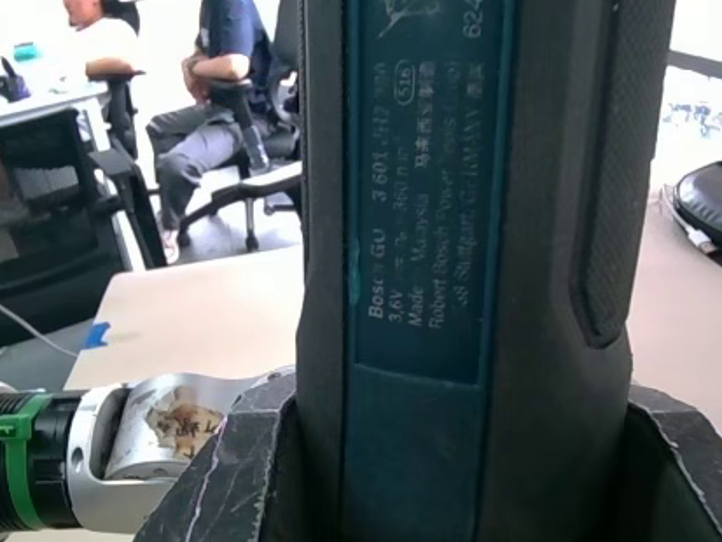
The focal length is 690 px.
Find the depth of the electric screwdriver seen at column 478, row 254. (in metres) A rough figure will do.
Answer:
0.06 metres or so.
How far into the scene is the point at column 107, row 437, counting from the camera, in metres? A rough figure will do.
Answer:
I'd say 0.30 metres.
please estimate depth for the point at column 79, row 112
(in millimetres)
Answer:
Depth: 1408 millimetres.
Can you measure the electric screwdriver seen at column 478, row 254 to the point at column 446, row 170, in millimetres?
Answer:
The distance is about 8 millimetres.
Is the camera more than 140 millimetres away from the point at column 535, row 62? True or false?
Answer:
false
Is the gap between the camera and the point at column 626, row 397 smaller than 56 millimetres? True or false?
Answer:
false
